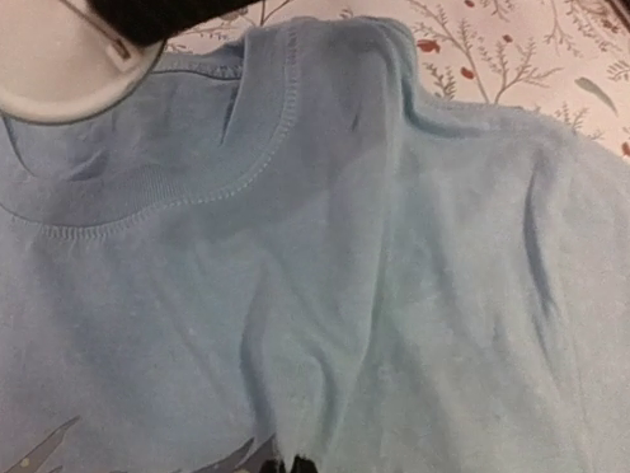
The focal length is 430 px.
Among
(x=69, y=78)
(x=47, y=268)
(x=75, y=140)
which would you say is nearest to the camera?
(x=69, y=78)

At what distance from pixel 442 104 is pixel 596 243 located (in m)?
0.08

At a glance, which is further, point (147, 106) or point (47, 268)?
point (147, 106)

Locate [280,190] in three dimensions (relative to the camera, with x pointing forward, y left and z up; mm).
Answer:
(146, 12, 16)

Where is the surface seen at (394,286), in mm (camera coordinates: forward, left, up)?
(129, -24, -15)

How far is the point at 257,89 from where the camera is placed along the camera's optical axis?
17.1 centimetres

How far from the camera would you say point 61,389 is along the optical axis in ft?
0.37

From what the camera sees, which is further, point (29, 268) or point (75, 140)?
point (75, 140)

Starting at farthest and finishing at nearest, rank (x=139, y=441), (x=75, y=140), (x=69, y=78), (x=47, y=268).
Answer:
(x=75, y=140) > (x=47, y=268) > (x=139, y=441) > (x=69, y=78)

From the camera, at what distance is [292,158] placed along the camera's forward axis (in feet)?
0.50

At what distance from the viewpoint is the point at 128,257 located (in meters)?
0.14

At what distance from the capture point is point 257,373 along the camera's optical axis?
0.12 m

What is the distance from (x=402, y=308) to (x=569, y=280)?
0.06m

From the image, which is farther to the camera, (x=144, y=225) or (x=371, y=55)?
(x=371, y=55)

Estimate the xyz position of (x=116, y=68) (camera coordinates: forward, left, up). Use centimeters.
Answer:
(6.9, 3.6, 3.1)

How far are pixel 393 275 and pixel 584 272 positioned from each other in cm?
7.0

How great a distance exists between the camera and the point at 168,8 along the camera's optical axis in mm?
64

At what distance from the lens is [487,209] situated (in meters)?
0.14

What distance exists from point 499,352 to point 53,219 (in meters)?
0.16

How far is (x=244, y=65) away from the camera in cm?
18.2

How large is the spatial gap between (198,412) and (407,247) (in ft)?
0.26

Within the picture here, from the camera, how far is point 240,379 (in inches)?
4.54
